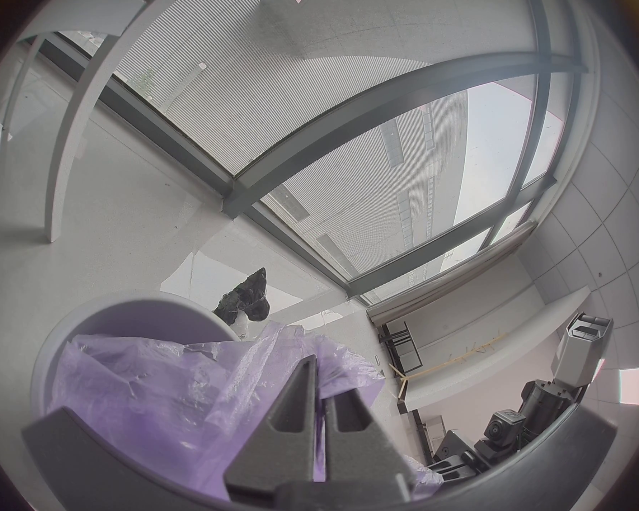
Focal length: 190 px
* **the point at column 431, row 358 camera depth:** 2.53m
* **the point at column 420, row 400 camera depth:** 1.57m
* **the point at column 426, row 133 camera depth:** 0.71m
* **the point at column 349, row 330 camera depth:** 1.36m
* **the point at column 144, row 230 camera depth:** 0.32m
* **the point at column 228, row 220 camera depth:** 0.63m
